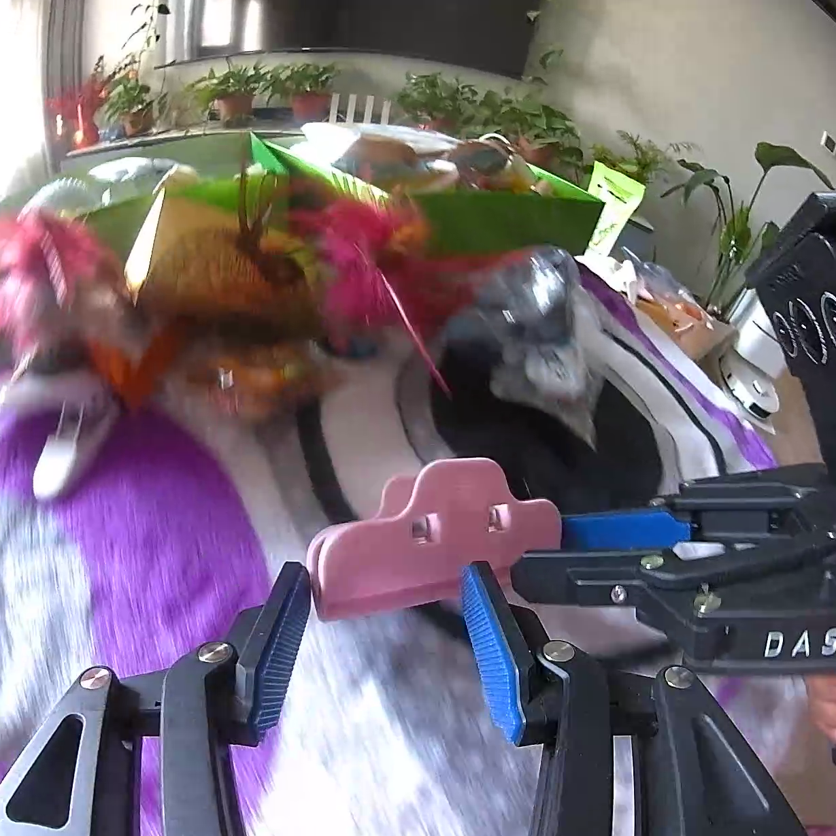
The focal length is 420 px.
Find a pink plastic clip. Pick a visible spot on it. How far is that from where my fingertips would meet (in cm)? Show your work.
Where the fingertips would meet: pixel (388, 574), depth ≈ 13.1 cm
Pink plastic clip: pixel (454, 516), depth ≈ 12.9 cm
Forward = object depth − fingertip depth = 12.9 − 13.1 = -0.2 cm
Right of the fingertips ≈ 2.0 cm
Down from the fingertips ≈ -1.9 cm
Distance = √(forward² + right² + down²) = √((-0.2)² + 2.0² + (-1.9)²) = 2.8 cm
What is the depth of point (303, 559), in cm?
14.7
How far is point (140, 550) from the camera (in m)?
0.137
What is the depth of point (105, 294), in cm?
13.2
